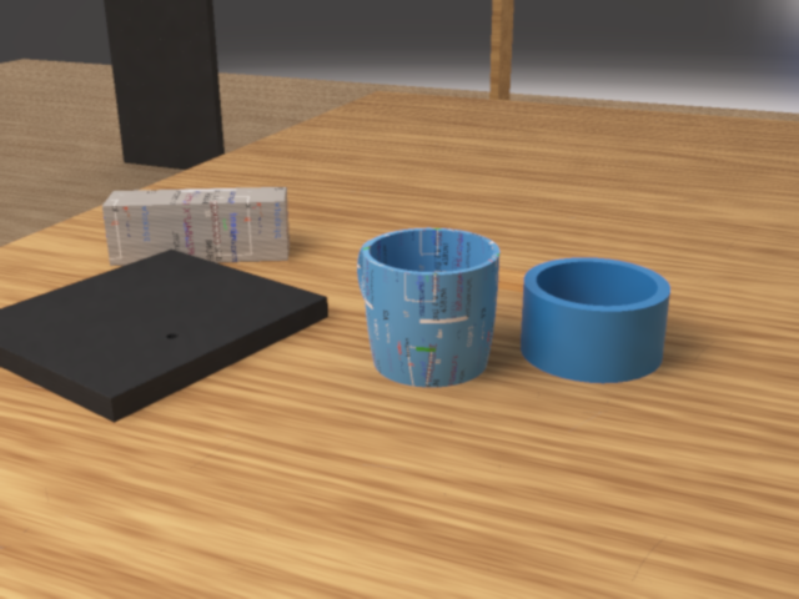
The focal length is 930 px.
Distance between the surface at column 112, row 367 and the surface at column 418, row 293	18.8 centimetres
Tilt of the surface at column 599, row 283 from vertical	0°
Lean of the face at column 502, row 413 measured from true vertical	90°
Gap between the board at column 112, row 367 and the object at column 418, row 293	3.2 centimetres
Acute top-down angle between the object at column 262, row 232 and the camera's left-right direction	4°
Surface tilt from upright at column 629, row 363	0°
